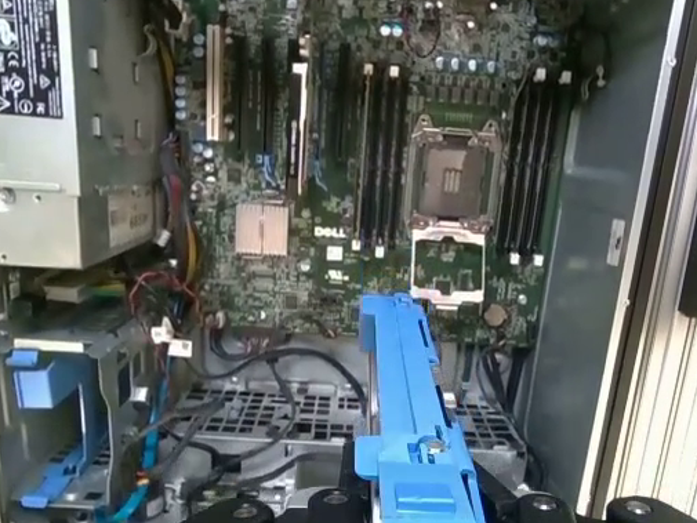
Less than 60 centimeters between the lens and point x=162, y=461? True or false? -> True
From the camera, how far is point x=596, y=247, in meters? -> Maybe 0.391 meters.
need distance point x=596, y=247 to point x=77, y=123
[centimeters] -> approx 34.8 centimeters
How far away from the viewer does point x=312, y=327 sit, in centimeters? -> 49.9 centimeters or so.
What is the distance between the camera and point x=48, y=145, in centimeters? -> It's roughly 31.7 centimeters from the lens.
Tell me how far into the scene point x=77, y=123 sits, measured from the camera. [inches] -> Roughly 12.5 inches from the viewpoint.
